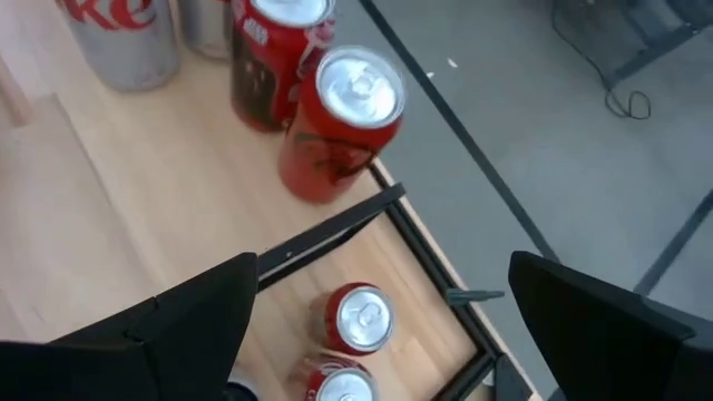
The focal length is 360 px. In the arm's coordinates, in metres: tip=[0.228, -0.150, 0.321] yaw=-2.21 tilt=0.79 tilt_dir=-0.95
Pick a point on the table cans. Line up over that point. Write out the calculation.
Table cans: at (359, 318)
Going straight down, the gripper lands at: (275, 326)
Gap right in the picture ≈ 0.059 m
Gap up in the picture ≈ 0.003 m
Picture right, in the arm's axes = (cos(yaw), sin(yaw)) = (cos(-2.21), sin(-2.21)) = (-0.597, -0.803)
Picture up, in the arm's axes = (-sin(yaw), cos(yaw)) = (0.803, -0.597)
Move = gap right * picture right + gap up * picture up = 0.059 * (-0.597, -0.803) + 0.003 * (0.803, -0.597) = (-0.033, -0.049) m
New position = tip + move = (0.228, -0.150) + (-0.033, -0.049) = (0.195, -0.199) m
Distance to move = sqrt((-0.033)^2 + (-0.049)^2) = 0.059 m
Lined up to begin with (within 0.02 m)? 0.059 >= 0.02, so no
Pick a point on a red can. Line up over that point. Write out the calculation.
Red can: at (340, 124)
Going straight down, the gripper lands at: (275, 326)
Gap right in the picture ≈ 0.000 m
Gap up in the picture ≈ 0.094 m
Picture right, in the arm's axes = (cos(yaw), sin(yaw)) = (cos(-2.21), sin(-2.21)) = (-0.597, -0.803)
Picture up, in the arm's axes = (-sin(yaw), cos(yaw)) = (0.803, -0.597)
Move = gap right * picture right + gap up * picture up = 0.000 * (-0.597, -0.803) + 0.094 * (0.803, -0.597) = (0.075, -0.056) m
New position = tip + move = (0.228, -0.150) + (0.075, -0.056) = (0.303, -0.206) m
Distance to move = sqrt(0.075^2 + (-0.056)^2) = 0.094 m
Lined up to begin with (within 0.02 m)? 0.094 >= 0.02, so no
